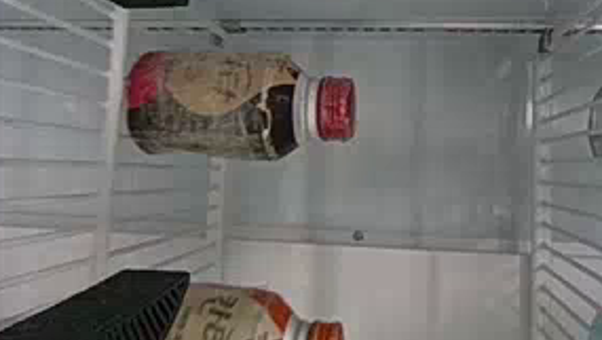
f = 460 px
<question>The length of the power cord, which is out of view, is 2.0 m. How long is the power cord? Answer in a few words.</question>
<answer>2.0 m</answer>
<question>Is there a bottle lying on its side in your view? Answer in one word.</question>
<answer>Yes</answer>
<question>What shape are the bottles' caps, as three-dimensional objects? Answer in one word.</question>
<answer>Cylindrical</answer>
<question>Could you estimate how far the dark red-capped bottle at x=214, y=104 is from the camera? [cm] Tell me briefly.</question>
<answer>25.3 cm or so.</answer>
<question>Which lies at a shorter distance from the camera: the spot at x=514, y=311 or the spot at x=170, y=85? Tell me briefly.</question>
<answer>The spot at x=170, y=85.</answer>
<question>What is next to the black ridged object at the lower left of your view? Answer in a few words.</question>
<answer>A bottle with an orange-red cap</answer>
